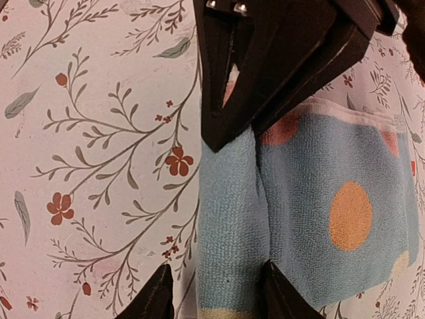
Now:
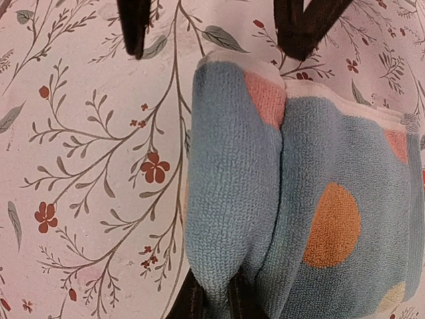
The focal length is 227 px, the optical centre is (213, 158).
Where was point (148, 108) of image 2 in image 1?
[173, 105]
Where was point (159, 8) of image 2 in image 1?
[182, 11]
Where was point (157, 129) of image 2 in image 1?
[182, 126]
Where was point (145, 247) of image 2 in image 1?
[167, 237]
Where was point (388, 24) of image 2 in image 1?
[379, 45]
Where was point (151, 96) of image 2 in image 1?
[176, 93]
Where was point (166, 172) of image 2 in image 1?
[189, 166]
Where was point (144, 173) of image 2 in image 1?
[168, 166]
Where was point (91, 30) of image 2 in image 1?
[113, 22]
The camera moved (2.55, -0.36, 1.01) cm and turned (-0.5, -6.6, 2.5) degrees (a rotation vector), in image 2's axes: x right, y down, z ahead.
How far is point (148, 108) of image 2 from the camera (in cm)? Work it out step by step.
In image 1: (173, 105)
Lens distortion: small
Corrected for the turn = (173, 105) rotated by (0.5, 6.6, -2.5) degrees = (197, 105)
Parallax in x = 197 - 148 = 49 px
Pixels from centre = 197 - 213 = -16 px
Depth = (focal length × move right - pixels from centre × move ahead) / parallax = (227 × 2.55 - (-16) × 1.01) / 49 = (578.85 - (-16.16)) / 49 = 595.01 / 49 = 12.1 cm
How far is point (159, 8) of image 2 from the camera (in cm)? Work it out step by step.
In image 1: (182, 11)
Lens distortion: too large to triangulate
Estimated depth ≈ 12.8 cm
